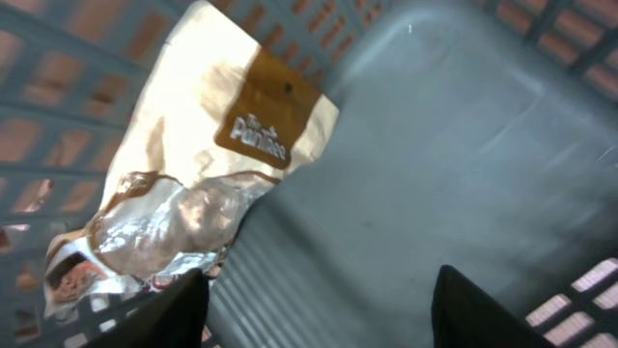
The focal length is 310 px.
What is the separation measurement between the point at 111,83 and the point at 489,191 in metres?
0.256

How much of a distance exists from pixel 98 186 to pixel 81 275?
0.071 metres

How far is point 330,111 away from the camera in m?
0.260

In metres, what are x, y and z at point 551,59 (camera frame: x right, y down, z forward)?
(0.167, -0.080, 0.215)

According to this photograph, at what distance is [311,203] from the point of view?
287 millimetres

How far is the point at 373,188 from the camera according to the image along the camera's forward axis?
0.883ft

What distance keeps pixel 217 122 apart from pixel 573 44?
0.223 m

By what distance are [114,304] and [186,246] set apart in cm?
7.9

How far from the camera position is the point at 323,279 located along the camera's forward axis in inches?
11.06

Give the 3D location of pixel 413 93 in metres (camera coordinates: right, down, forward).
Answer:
(0.087, -0.068, 0.262)

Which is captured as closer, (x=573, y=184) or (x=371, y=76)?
(x=573, y=184)

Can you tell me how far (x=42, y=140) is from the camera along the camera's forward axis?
0.493 feet

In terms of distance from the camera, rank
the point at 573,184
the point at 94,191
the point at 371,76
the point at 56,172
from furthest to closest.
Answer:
the point at 371,76, the point at 573,184, the point at 94,191, the point at 56,172

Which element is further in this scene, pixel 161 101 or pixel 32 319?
pixel 32 319

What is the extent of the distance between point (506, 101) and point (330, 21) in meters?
0.146

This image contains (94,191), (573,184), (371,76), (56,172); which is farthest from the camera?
(371,76)

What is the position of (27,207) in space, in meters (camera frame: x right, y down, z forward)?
(-0.157, 0.018, 0.172)

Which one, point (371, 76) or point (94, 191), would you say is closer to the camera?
point (94, 191)

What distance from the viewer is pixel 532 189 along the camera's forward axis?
228mm

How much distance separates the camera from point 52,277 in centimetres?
20.4

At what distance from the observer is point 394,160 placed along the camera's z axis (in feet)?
0.868

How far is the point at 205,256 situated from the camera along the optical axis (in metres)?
0.267

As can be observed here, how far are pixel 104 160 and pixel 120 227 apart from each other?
0.166ft
